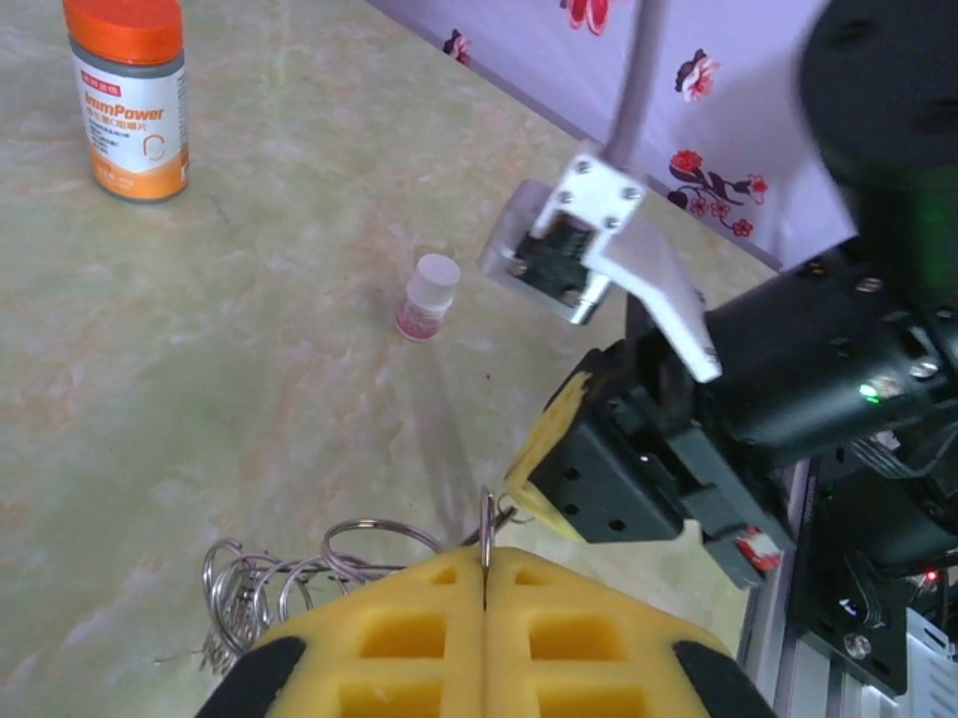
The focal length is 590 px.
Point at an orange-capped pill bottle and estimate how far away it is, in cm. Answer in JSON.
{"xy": [124, 41], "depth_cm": 28.4}
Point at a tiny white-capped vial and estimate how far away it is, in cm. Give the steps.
Location: (430, 290)
Edges: (406, 287), (449, 307)
Span in the image = √((449 - 406)² + (307 - 287)²) = 47 px
Actual span ≈ 2.8 cm
Distance from the camera = focal length · actual span / span in the image = 590 · 2.8 / 47 = 35.1 cm
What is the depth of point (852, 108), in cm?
10.6
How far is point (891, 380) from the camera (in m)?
0.16
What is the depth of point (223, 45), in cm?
49.3
